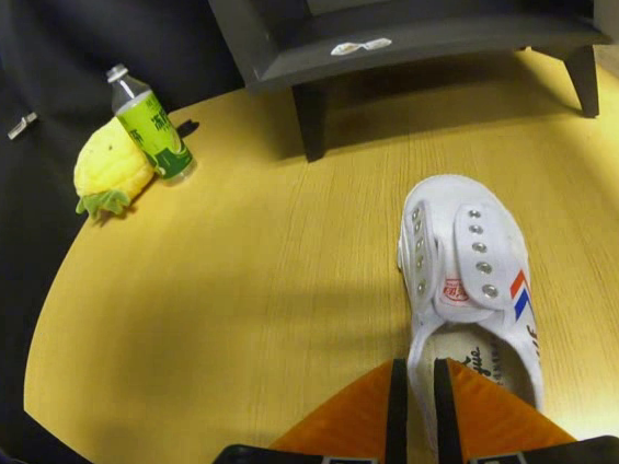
<question>Which is nearest the camera out of point [405, 355] and point [277, 288]?</question>
<answer>Point [405, 355]</answer>
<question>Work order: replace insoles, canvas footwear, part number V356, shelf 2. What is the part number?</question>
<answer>The part number is V356.</answer>
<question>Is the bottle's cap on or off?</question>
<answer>The bottle's cap is on.</answer>
<question>Could you estimate how far the pale wood-grain tabletop at [235, 267] is from the camera? (Unit: cm) A rough figure will do. Spell it out.</question>
<answer>Thirty-three centimetres</answer>
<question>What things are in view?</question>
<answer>A white shoe, a bottle with a green label, a yellow plush-looking object with green leaves, a dark rack-like stand and orange gripper fingers are in view on and around a wooden surface.</answer>
<question>What's the depth to point [176, 142]? (Unit: cm) A rough figure will do. Spell it out.</question>
<answer>Forty-five centimetres</answer>
<question>Please tell me the depth of the green-labelled bottle at [150, 120] as seen from the camera. (Unit: cm) A rough figure will do. Spell it out.</question>
<answer>Forty centimetres</answer>
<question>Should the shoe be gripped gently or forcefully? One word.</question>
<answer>Gently</answer>
